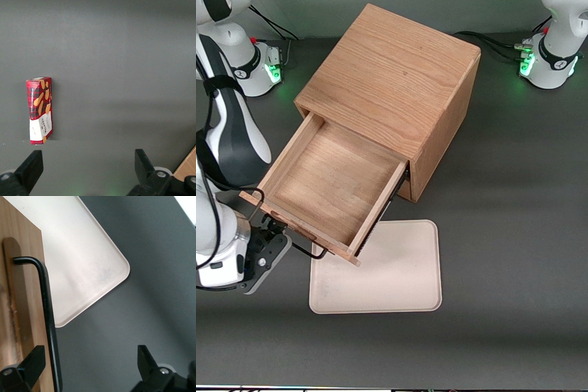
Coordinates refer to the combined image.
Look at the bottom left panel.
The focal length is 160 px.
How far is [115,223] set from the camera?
0.40 metres

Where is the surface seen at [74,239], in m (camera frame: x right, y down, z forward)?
(-0.062, -0.142, 0.412)

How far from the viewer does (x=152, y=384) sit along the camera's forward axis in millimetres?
81

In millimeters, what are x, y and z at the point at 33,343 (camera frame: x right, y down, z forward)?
(-73, 55, 176)

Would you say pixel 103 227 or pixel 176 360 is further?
pixel 176 360

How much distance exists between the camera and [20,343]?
0.502ft

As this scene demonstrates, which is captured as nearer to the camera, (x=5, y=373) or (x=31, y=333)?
(x=5, y=373)

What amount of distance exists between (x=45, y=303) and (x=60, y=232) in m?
0.31

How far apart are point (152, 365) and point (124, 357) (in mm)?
359

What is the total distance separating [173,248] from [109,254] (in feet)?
0.54

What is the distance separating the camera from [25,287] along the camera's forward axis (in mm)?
176

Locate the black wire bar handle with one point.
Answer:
[46,306]

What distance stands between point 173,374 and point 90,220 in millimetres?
399

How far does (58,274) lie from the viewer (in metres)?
0.42

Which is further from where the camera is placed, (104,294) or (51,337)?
(104,294)

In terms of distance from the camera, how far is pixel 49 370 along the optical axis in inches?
7.19

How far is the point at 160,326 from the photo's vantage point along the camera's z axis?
0.42 meters

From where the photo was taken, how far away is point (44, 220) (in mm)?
411
